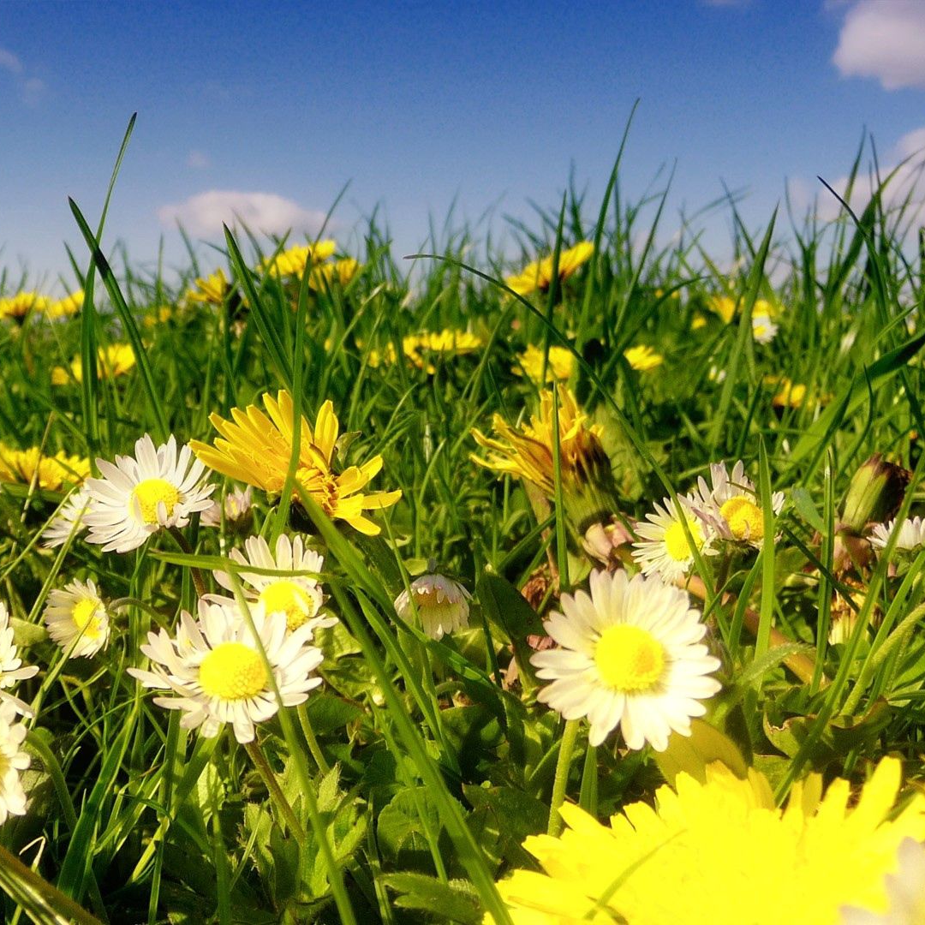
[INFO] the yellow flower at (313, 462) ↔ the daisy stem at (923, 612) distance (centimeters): 8.1
